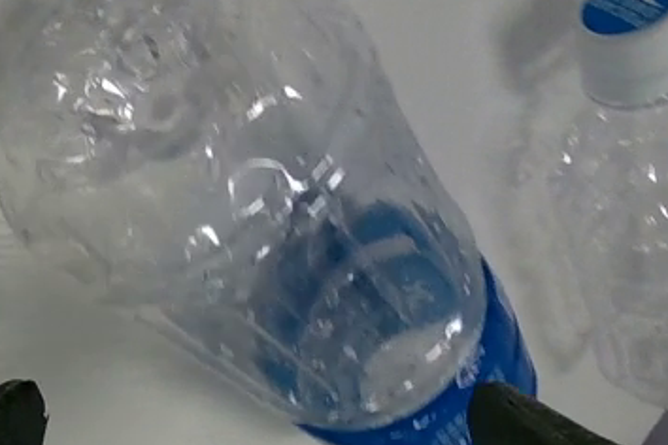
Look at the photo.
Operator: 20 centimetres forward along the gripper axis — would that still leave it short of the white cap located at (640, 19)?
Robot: No
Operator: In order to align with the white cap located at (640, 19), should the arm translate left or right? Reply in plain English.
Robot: Right, as far as I can tell.
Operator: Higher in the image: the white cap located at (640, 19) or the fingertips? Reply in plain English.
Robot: The white cap located at (640, 19) is higher in the image.
